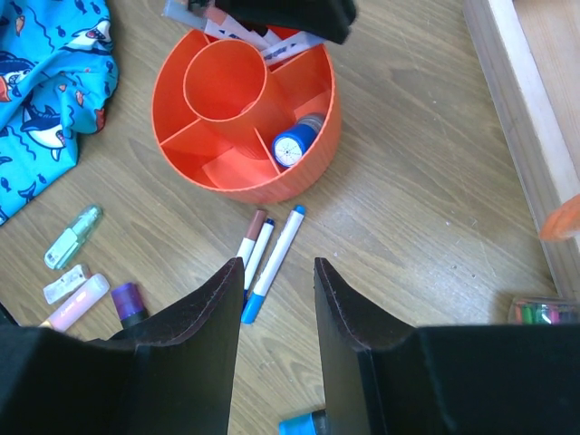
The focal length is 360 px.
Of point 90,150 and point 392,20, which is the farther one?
point 90,150

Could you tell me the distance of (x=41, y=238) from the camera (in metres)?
0.414

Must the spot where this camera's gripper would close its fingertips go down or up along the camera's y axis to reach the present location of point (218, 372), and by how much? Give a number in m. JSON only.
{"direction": "down", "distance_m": 0.023}

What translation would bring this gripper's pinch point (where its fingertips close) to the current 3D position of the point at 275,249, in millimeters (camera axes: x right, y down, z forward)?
(-10, 9, 189)

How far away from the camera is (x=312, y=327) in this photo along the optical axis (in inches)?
13.02

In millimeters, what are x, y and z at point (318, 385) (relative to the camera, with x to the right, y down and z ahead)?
(24, 152, 323)

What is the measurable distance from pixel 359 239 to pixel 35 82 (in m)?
0.393

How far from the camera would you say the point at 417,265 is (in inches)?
12.45

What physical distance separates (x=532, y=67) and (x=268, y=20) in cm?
20.2

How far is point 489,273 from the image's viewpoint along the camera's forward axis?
0.302 metres

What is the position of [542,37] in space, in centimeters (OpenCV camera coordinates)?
(22.2, -16.1, 31.2)

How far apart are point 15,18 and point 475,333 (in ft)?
1.783

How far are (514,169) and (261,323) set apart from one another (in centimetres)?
26.8

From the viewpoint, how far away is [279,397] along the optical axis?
1.081ft

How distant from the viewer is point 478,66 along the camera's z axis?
1.067ft

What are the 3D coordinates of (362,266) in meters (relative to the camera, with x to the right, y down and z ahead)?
(0.065, 0.044, 0.327)

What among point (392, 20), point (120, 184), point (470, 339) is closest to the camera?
point (470, 339)

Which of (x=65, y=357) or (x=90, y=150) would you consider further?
(x=90, y=150)

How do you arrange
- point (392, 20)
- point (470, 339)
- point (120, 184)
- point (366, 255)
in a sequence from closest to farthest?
point (470, 339) < point (366, 255) < point (392, 20) < point (120, 184)

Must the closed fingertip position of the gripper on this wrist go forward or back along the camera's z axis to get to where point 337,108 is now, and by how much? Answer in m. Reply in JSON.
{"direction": "forward", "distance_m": 0.123}

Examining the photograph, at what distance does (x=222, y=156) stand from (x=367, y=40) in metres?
0.185

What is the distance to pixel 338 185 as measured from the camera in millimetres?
341

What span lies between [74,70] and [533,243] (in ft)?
1.595

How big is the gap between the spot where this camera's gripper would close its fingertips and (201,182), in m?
0.164

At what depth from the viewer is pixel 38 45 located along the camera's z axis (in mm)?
401

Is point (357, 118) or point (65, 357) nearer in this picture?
point (65, 357)

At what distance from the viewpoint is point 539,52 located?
12.26 inches
